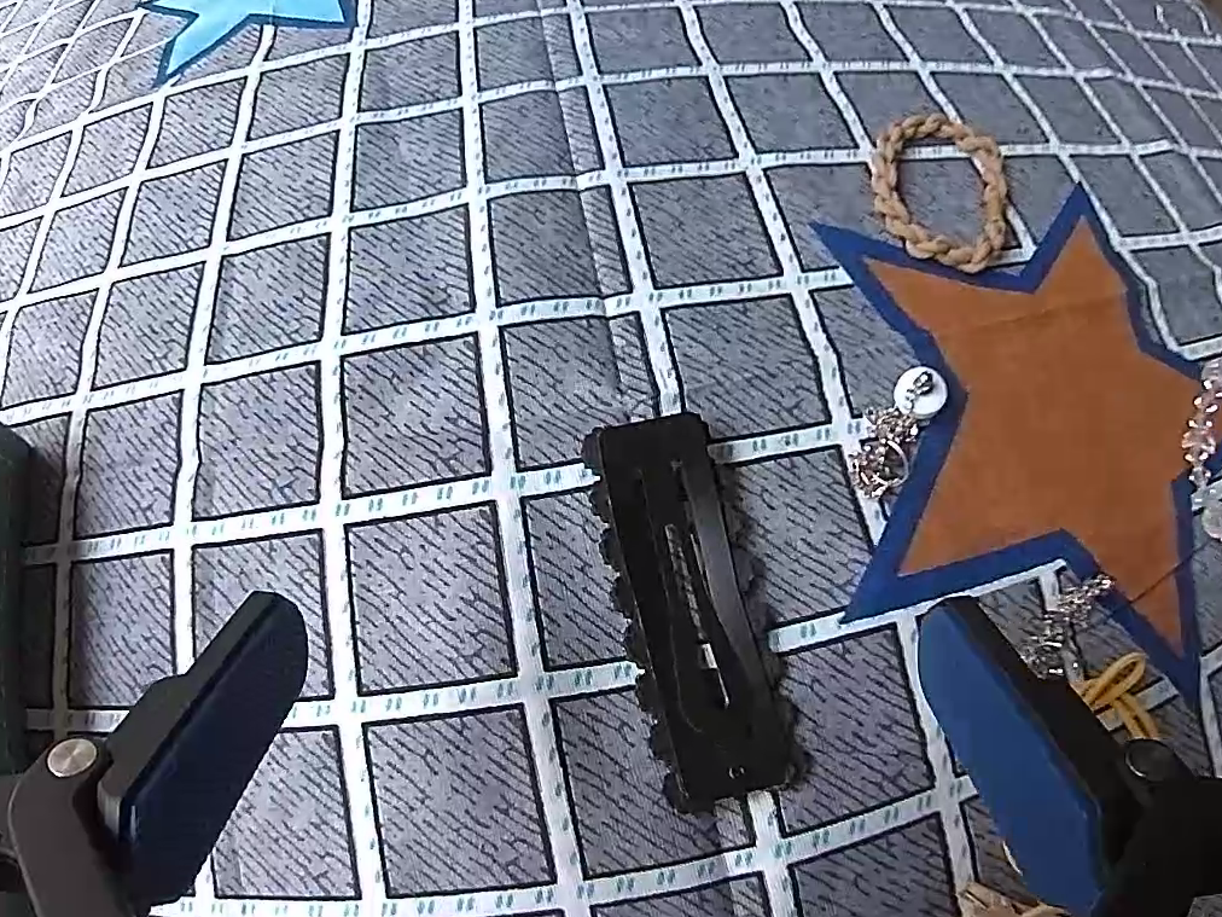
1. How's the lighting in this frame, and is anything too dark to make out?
Bright daylight look, nothing important lost
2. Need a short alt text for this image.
Gripper above hair accessories on checked cloth
3. Quick check: the black hair clip at 700,613 wider than 1 cm? (Y/N)
Y.
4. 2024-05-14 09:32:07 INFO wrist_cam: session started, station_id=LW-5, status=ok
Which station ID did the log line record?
The log line recorded station ID LW-5.
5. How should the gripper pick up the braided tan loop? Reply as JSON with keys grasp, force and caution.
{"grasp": "pinch one side of the braid from above", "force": "light", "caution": "avoid catching the cloth underneath"}
